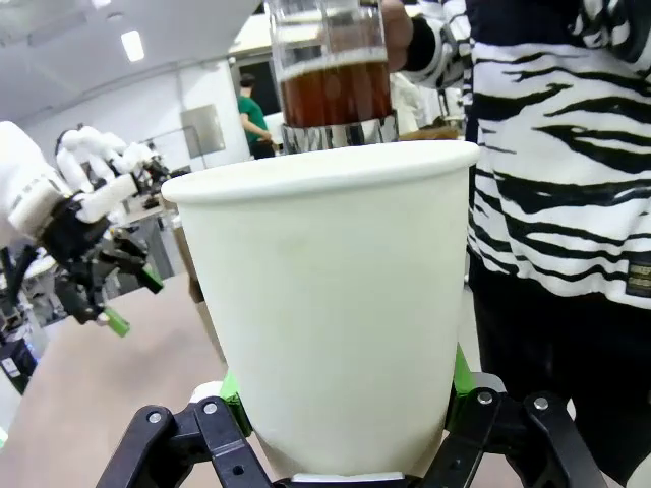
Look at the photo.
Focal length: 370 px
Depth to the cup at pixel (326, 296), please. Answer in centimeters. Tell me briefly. The distance between the lens and the cup at pixel (326, 296) is 6.9 centimeters.
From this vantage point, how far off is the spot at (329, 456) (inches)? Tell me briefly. The estimated depth of the spot at (329, 456) from the camera is 3.5 inches.
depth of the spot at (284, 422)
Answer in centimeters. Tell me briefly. Relative to the camera, the spot at (284, 422) sits at a depth of 8.7 centimeters.
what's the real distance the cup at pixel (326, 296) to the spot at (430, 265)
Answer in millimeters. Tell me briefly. Going straight from the cup at pixel (326, 296) to the spot at (430, 265) covers 22 millimeters.
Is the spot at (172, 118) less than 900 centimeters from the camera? yes
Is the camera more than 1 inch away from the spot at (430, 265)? yes
